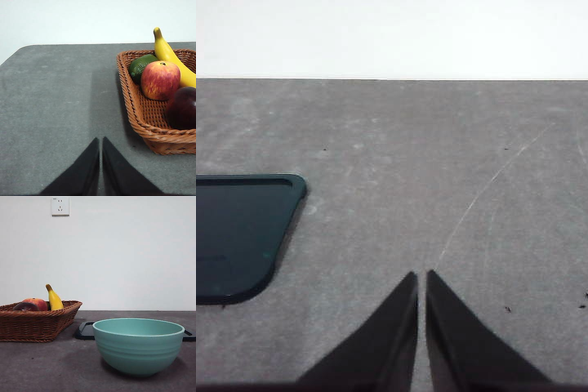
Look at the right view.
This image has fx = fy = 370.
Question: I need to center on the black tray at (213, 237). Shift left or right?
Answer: Should be left.

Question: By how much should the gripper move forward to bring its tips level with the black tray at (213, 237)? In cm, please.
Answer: That'd be 17 cm.

